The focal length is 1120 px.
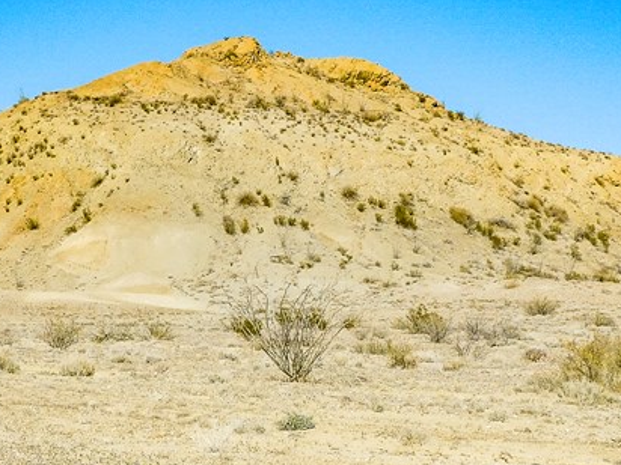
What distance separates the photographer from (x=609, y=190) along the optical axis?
6191cm

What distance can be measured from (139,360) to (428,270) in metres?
24.6

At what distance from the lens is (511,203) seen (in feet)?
185

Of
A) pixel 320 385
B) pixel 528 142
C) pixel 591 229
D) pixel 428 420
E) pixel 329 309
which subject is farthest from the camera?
pixel 528 142

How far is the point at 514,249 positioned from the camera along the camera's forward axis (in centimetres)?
5181

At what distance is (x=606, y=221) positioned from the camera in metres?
57.9

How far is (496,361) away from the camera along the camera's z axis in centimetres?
2488

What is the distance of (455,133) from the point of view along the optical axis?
64372mm

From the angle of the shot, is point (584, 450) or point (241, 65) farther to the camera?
point (241, 65)

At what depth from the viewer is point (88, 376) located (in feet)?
70.6

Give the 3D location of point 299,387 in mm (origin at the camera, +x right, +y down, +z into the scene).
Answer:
(-217, 2831, 20533)

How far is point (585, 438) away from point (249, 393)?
6.26 m

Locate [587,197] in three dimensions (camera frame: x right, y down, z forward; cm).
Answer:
(1450, -183, 6000)

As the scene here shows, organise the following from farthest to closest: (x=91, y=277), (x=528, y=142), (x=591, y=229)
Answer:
(x=528, y=142) > (x=591, y=229) > (x=91, y=277)

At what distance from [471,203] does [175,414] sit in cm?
4002

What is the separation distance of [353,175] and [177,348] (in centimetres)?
2877

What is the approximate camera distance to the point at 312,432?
1561 cm

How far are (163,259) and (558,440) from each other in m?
31.9

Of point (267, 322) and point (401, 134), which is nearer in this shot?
point (267, 322)

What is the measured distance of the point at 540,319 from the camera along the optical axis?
35.6 metres

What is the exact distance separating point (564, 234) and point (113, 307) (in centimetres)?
2541

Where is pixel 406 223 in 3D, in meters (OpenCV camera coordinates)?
(4.33, -0.41, 51.42)

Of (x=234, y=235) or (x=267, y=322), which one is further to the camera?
(x=234, y=235)
